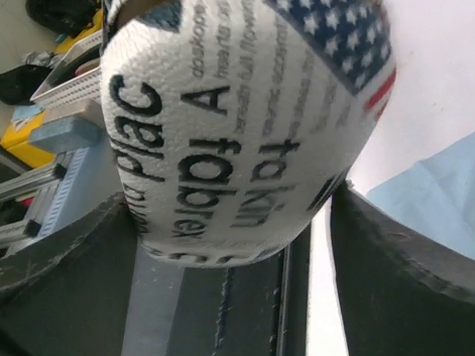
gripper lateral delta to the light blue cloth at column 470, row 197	20.3cm to the right
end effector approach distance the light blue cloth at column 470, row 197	12.3cm
